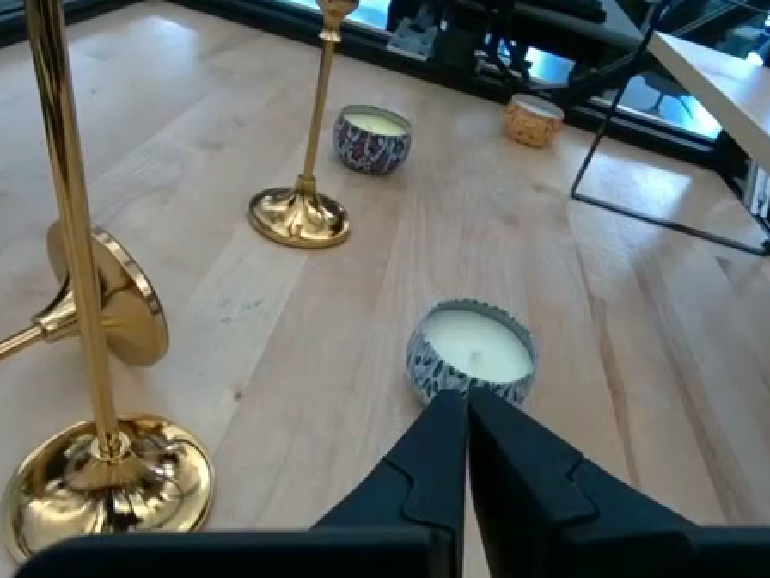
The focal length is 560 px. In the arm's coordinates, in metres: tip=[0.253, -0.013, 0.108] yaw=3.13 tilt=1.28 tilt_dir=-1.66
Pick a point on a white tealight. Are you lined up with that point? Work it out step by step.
White tealight: pixel (478, 346)
Where the gripper would land if lowered straight down: below the image
Offset right in the image ≈ 0.049 m
Offset up in the image ≈ 0.129 m
Image right, in the arm's axes = (cos(yaw), sin(yaw)) = (cos(3.13), sin(3.13)) = (-1.000, 0.012)
Image up, in the arm's axes = (-sin(yaw), cos(yaw)) = (-0.012, -1.000)
Move = offset right × image right + offset up × image up = 0.049 × (-1.000, 0.012) + 0.129 × (-0.012, -1.000) = (-0.051, -0.128) m
New position = tip + move = (0.253, -0.013) + (-0.051, -0.128) = (0.202, -0.141) m
Distance to move = √((-0.051)² + (-0.128)²) = 0.138 m
Lined up (within 0.02 m)? 0.138 ≥ 0.02, so no
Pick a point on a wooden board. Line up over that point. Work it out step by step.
Wooden board: pixel (710, 389)
Where the gripper would land if lowered straight down: below the image
Offset right in the image ≈ 0.213 m
Offset up in the image ≈ 0.167 m
Image right, in the arm's axes = (cos(yaw), sin(yaw)) = (cos(3.13), sin(3.13)) = (-1.000, 0.012)
Image up, in the arm's axes = (-sin(yaw), cos(yaw)) = (-0.012, -1.000)
Move = offset right × image right + offset up × image up = 0.213 × (-1.000, 0.012) + 0.167 × (-0.012, -1.000) = (-0.215, -0.164) m
New position = tip + move = (0.253, -0.013) + (-0.215, -0.164) = (0.038, -0.177) m
Distance to move = √((-0.215)² + (-0.164)²) = 0.270 m
Lined up already (within 0.02 m)? 0.270 ≥ 0.02, so no
